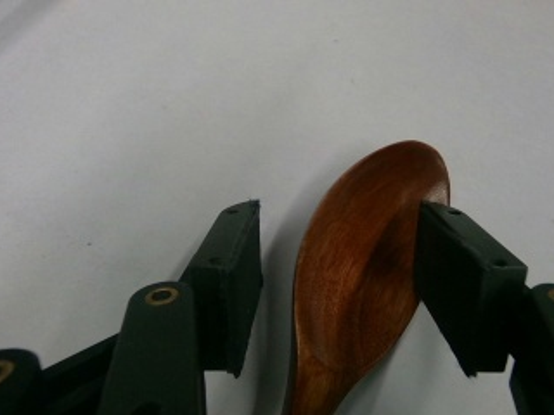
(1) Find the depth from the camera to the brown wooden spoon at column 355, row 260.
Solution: 9.2 centimeters
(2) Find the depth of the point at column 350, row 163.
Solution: 12.8 centimeters
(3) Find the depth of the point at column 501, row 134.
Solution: 13.6 centimeters
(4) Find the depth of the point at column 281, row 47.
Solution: 14.7 centimeters
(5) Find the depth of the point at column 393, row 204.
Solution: 9.8 centimeters
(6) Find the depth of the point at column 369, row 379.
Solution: 9.4 centimeters
